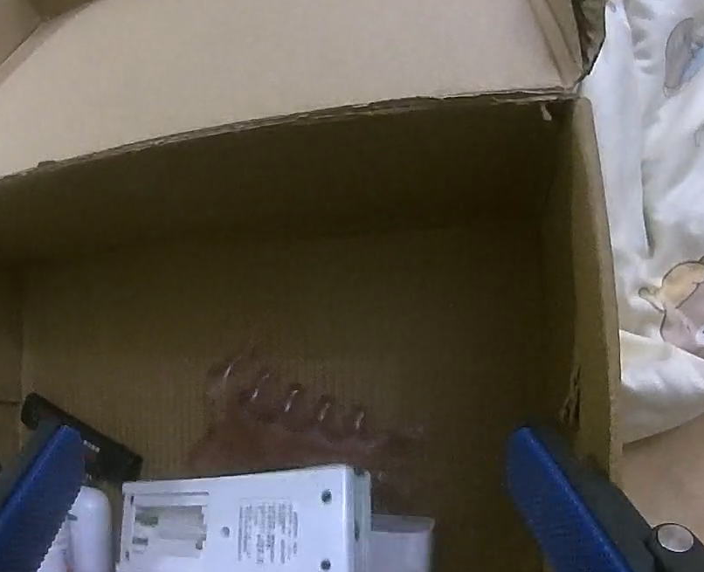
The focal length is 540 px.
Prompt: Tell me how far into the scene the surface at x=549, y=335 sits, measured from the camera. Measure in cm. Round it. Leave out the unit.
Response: 18

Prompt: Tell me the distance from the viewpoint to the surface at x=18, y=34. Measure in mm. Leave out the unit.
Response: 259

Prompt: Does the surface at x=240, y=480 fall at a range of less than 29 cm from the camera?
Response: yes

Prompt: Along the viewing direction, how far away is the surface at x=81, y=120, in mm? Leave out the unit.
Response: 156

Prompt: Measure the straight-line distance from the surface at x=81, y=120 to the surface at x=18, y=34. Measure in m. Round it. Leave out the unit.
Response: 0.18

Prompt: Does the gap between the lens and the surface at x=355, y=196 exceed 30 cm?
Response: no

